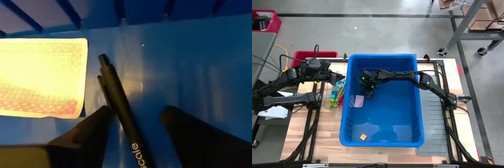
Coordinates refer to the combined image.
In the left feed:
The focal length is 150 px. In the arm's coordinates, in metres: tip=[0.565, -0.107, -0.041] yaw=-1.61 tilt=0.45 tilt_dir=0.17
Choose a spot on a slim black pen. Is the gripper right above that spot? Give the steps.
Slim black pen: at (121, 107)
Going straight down, the gripper lands at: (139, 112)
Error right in the image ≈ -0.012 m
Error up in the image ≈ 0.004 m
Image right, in the arm's axes = (cos(yaw), sin(yaw)) = (cos(-1.61), sin(-1.61)) = (-0.039, -0.999)
Image up, in the arm's axes = (-sin(yaw), cos(yaw)) = (0.999, -0.039)
Move = error right × image right + error up × image up = -0.012 × (-0.039, -0.999) + 0.004 × (0.999, -0.039) = (0.004, 0.012) m
New position = tip + move = (0.565, -0.107) + (0.004, 0.012) = (0.569, -0.095) m
Length of the move = √(0.004² + 0.012²) = 0.013 m
Lined up (within 0.02 m)? 0.013 < 0.02, so yes
